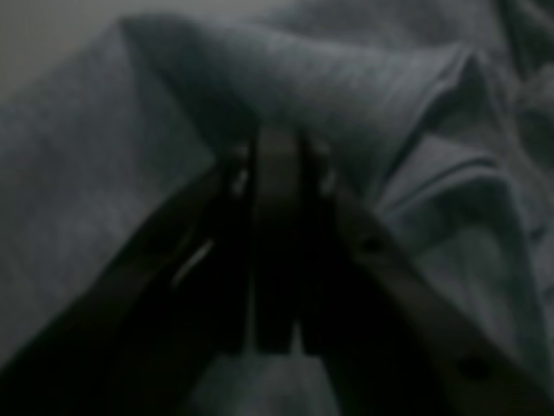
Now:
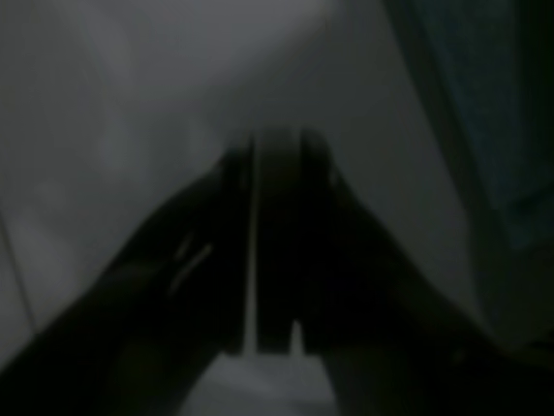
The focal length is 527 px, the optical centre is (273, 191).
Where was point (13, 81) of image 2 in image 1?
out of view
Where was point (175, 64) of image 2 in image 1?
out of view
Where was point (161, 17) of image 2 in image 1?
out of view
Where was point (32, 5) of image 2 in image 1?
out of view
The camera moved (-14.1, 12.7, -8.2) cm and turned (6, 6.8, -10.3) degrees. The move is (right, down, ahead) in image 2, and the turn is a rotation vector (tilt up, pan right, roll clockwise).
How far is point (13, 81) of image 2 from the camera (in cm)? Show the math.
Match in image 1: out of view, so can't triangulate
Estimated depth ≈ 15.2 cm
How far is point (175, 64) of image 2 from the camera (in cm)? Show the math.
Match in image 1: out of view, so can't triangulate
Estimated depth ≈ 16.9 cm
